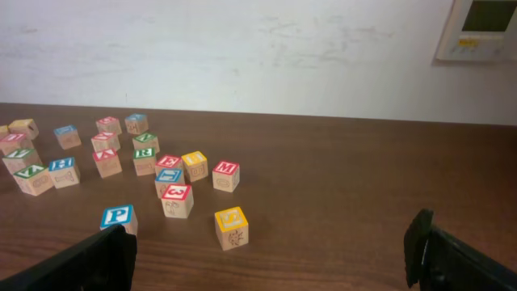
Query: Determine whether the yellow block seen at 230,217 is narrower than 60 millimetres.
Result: yes
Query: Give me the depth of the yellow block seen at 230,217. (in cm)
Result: Somewhere near 29.4 centimetres.
